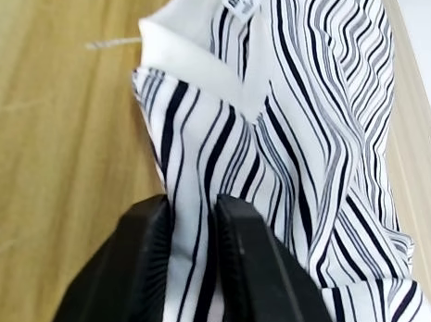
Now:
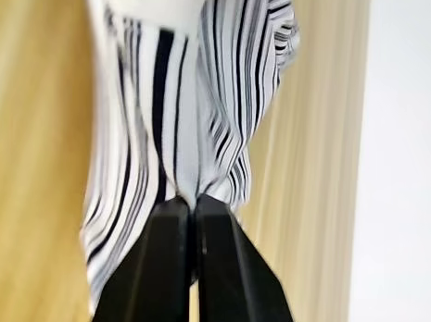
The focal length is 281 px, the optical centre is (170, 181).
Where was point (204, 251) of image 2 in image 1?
on the gripper
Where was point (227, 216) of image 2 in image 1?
on the gripper
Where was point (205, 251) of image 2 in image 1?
on the gripper
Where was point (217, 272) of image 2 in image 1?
on the gripper
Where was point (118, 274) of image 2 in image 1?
on the gripper
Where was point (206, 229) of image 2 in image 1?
on the gripper
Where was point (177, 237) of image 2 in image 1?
on the gripper
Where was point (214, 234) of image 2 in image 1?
on the gripper
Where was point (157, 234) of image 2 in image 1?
on the gripper
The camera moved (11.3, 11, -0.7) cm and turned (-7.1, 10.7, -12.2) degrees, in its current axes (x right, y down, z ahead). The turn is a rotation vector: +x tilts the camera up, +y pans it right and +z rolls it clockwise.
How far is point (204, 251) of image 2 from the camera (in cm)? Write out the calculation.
Match in image 1: it moves with the camera, so can't triangulate
Depth ≈ 6.5 cm
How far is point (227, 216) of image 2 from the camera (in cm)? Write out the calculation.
Match in image 1: it moves with the camera, so can't triangulate
Depth ≈ 7.5 cm
